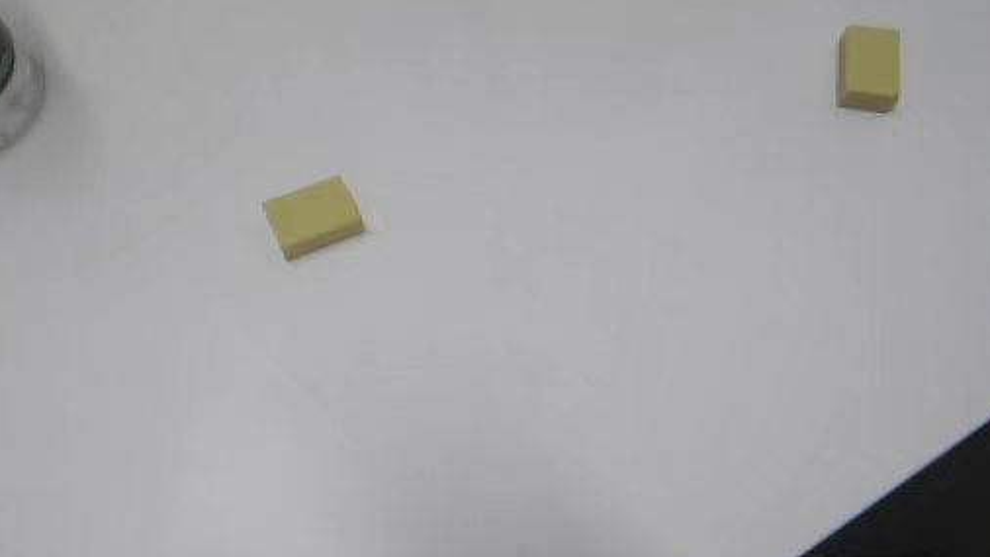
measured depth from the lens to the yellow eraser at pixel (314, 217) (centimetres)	36
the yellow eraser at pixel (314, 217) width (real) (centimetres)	3
